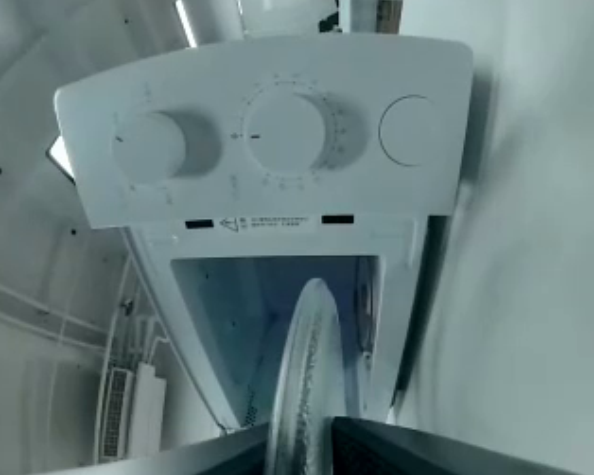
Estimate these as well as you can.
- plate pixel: column 297, row 474
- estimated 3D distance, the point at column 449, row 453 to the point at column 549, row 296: 7.6 centimeters
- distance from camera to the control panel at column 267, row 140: 13.1 centimeters
